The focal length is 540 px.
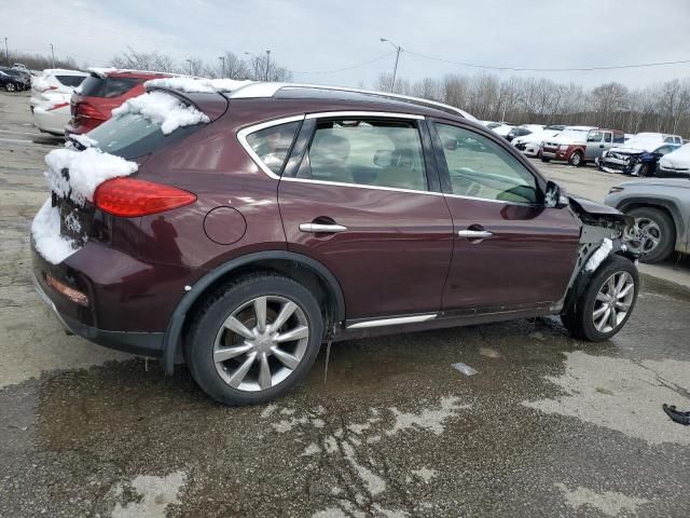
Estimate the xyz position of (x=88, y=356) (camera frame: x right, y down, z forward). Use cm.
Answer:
(-156, 59, 327)

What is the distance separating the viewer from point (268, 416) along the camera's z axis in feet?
9.46

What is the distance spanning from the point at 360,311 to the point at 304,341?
1.28 feet

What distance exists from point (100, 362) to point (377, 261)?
5.79ft

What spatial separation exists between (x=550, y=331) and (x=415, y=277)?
6.44 ft

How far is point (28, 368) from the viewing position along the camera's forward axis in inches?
121

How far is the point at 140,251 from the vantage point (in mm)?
2502

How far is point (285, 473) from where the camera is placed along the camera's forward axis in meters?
2.46

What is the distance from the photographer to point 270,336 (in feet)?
9.33

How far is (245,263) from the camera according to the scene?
8.81ft

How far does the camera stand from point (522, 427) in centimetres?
305

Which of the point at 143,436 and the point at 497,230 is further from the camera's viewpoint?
the point at 497,230

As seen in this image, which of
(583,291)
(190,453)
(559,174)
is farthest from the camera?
(559,174)

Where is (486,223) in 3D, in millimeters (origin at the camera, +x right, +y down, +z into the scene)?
(903, -223, 3426)

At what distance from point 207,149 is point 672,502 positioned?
2818mm

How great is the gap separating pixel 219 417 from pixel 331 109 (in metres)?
1.78

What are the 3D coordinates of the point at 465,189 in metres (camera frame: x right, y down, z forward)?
(0.77, -0.44, 3.44)

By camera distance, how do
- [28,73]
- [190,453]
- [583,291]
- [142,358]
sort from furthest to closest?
1. [28,73]
2. [583,291]
3. [142,358]
4. [190,453]

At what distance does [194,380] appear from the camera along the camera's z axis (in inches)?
113

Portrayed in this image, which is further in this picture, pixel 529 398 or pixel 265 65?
pixel 265 65

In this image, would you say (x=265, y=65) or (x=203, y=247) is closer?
(x=203, y=247)

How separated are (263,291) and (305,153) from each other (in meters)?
0.79

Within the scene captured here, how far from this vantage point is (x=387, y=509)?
2287 millimetres
